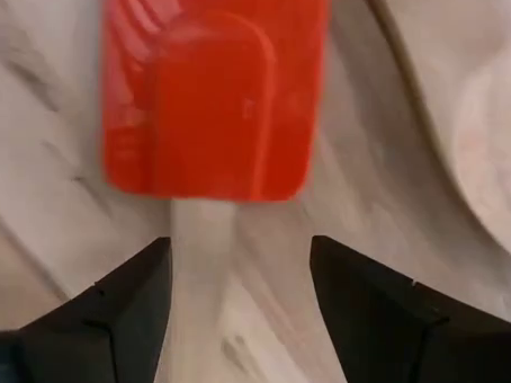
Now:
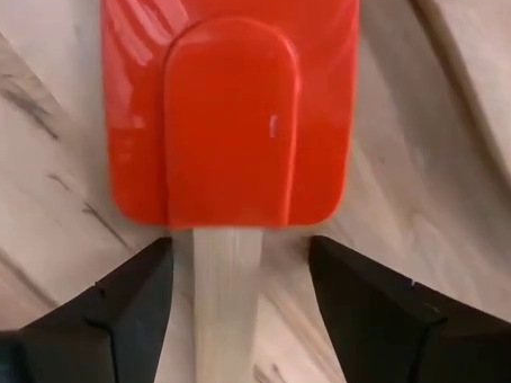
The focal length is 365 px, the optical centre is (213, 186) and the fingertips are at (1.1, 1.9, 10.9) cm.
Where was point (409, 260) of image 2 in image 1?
[366, 243]
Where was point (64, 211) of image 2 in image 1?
[56, 178]
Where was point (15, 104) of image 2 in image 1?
[18, 75]
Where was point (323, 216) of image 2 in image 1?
[288, 195]
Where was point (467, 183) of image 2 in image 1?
[416, 176]
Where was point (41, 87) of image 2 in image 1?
[43, 62]
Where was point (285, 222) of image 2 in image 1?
[254, 197]
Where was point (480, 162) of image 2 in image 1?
[426, 158]
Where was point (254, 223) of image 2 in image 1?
[226, 196]
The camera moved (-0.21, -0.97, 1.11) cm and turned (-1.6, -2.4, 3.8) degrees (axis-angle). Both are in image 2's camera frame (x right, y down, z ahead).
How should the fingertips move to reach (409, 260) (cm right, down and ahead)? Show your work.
In image 1: (366, 243)
Lens distortion: small
Corrected for the turn = (366, 243) rotated by (1.6, 2.4, -3.8) degrees = (387, 223)
Parallax in y = 223 - 260 = -37 px
Pixels from centre = 223 - 186 = 37 px
Depth = (focal length * move down - pixels from centre * move ahead) / parallax = (365 * (-0.97) - 37 * 1.11) / (-37) = (-354.05 - 41.07) / (-37) = -395.12 / (-37) = 10.7 cm
Right of the camera = (x - centre x) * depth / focal length = (409 - 213) * 10.7 / 365 = 5.7 cm
Down from the camera = (y - centre y) * depth / focal length = (260 - 186) * 10.7 / 365 = 2.2 cm
From the fingertips = (right, down, depth) - fingertips = (5.7, 2.2, 10.7) - (1.1, 1.9, 10.9) = (4.6, 0.3, -0.2) cm
Would closing now pinch that exact spot? maybe
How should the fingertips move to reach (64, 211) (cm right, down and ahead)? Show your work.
In image 1: (56, 178)
Lens distortion: small
Corrected for the turn = (56, 178) rotated by (1.6, 2.4, -3.8) degrees = (73, 178)
Parallax in y = 178 - 211 = -33 px
Pixels from centre = 178 - 186 = -8 px
Depth = (focal length * move down - pixels from centre * move ahead) / parallax = (365 * (-0.97) - (-8) * 1.11) / (-33) = (-354.05 - (-8.88)) / (-33) = -345.17 / (-33) = 10.5 cm
Right of the camera = (x - centre x) * depth / focal length = (64 - 213) * 10.5 / 365 = -4.3 cm
Down from the camera = (y - centre y) * depth / focal length = (211 - 186) * 10.5 / 365 = 0.7 cm
From the fingertips = (right, down, depth) - fingertips = (-4.3, 0.7, 10.5) - (1.1, 1.9, 10.9) = (-5.4, -1.2, -0.4) cm
Would closing now pinch that exact spot? no
